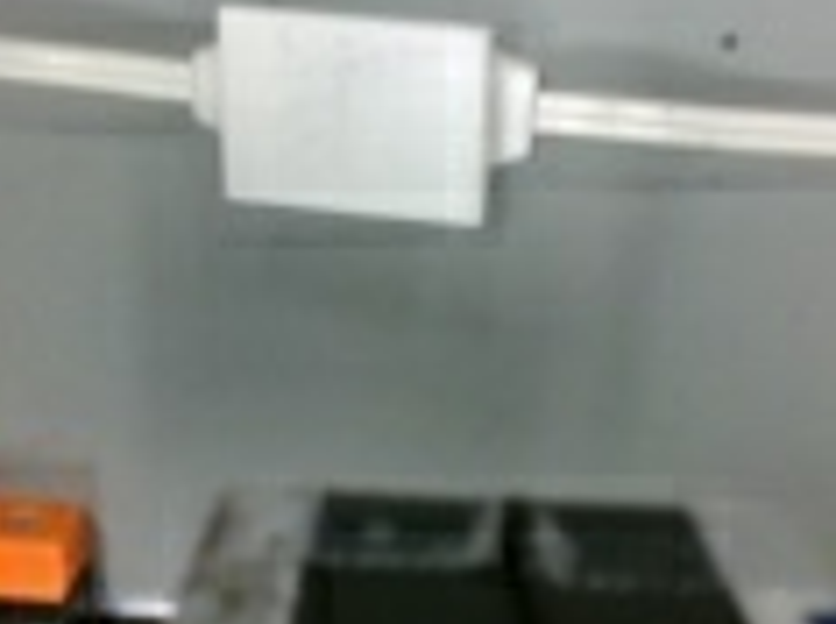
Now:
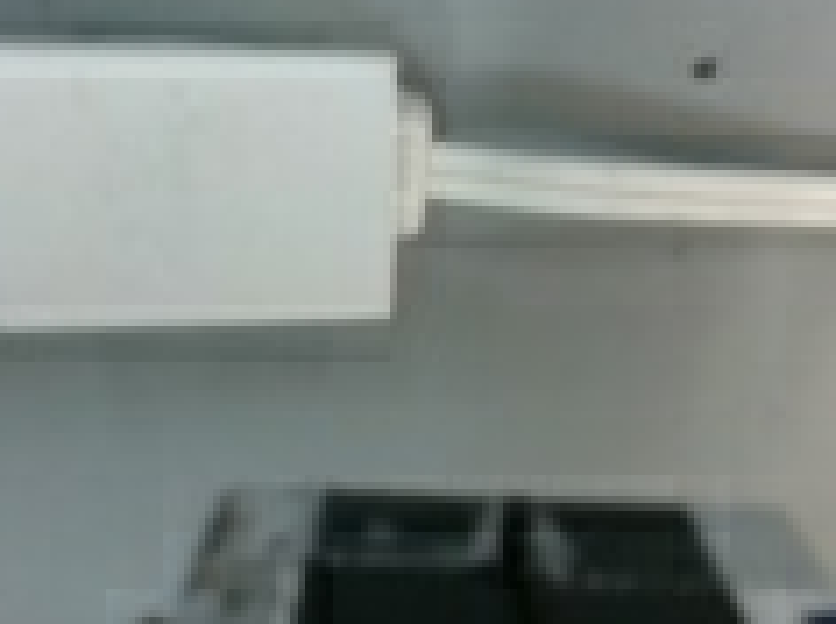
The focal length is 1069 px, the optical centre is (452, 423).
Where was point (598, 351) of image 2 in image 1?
[655, 263]
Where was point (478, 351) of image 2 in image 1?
[564, 264]
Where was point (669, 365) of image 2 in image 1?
[710, 275]
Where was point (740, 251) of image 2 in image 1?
[761, 182]
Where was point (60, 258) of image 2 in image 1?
[285, 165]
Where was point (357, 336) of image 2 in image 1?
[474, 253]
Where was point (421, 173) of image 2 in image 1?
[527, 112]
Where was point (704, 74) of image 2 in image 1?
[729, 46]
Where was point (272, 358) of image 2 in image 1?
[410, 271]
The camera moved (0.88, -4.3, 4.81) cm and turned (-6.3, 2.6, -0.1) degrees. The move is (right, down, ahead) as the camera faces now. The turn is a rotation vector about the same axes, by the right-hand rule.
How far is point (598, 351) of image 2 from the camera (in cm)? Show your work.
In image 1: (655, 263)
Lens distortion: small
Corrected for the turn = (655, 263) rotated by (6.3, -2.6, 0.1) degrees = (610, 142)
Parallax in y = 142 - 351 = -209 px
Pixels from centre = 142 - 423 = -281 px
Depth = (focal length * move down - pixels from centre * move ahead) / parallax = (1069 * (-4.3) - (-281) * 4.81) / (-209) = (-4596.7 - (-1351.61)) / (-209) = -3245.09 / (-209) = 15.5 cm
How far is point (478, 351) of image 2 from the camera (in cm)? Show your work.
In image 1: (564, 264)
Lens distortion: small
Corrected for the turn = (564, 264) rotated by (6.3, -2.6, 0.1) degrees = (517, 142)
Parallax in y = 142 - 351 = -209 px
Pixels from centre = 142 - 423 = -281 px
Depth = (focal length * move down - pixels from centre * move ahead) / parallax = (1069 * (-4.3) - (-281) * 4.81) / (-209) = (-4596.7 - (-1351.61)) / (-209) = -3245.09 / (-209) = 15.5 cm
